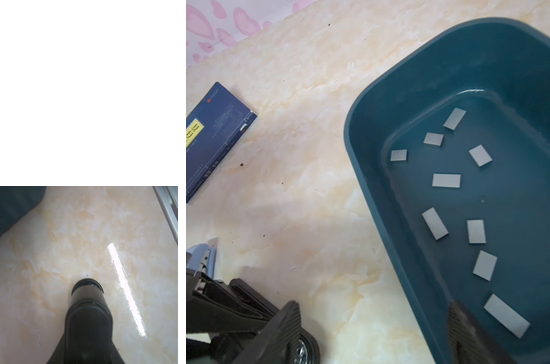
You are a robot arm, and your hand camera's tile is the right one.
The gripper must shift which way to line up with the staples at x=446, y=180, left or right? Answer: Right.
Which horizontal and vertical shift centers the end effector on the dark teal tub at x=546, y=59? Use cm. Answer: Right 12.8 cm and up 9.7 cm.
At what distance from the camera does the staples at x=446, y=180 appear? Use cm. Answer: About 20.2 cm.
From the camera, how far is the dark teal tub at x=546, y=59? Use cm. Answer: About 15.3 cm.
